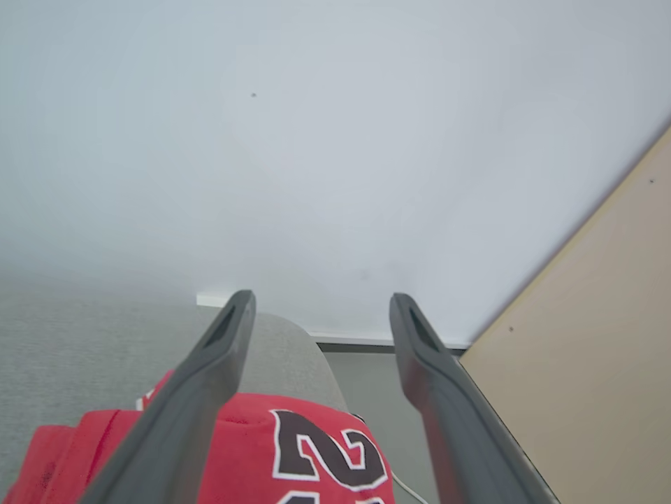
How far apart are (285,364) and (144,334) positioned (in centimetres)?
14.9

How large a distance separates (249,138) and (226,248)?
0.19 metres

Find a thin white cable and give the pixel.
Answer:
(409, 490)

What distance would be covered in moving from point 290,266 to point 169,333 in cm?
31.6

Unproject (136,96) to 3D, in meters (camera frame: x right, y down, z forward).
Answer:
(-0.254, -0.198, 0.445)

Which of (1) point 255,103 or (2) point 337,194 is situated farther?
(2) point 337,194

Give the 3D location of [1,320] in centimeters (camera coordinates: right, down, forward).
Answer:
(-29.5, 6.0, 28.5)

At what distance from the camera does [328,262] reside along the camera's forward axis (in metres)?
0.67

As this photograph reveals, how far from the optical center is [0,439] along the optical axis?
0.680 ft

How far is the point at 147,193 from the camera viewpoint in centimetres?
50.7

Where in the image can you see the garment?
(298, 448)

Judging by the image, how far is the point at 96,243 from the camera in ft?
1.72

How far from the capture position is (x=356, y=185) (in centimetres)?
59.3

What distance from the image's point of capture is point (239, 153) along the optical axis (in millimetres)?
518

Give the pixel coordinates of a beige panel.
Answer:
(646, 316)

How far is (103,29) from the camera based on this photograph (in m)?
0.40

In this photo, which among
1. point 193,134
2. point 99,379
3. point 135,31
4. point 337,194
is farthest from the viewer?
point 337,194

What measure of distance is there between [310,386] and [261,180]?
12.89 inches

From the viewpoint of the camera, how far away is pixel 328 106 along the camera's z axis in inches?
19.75

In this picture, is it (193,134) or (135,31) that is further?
(193,134)
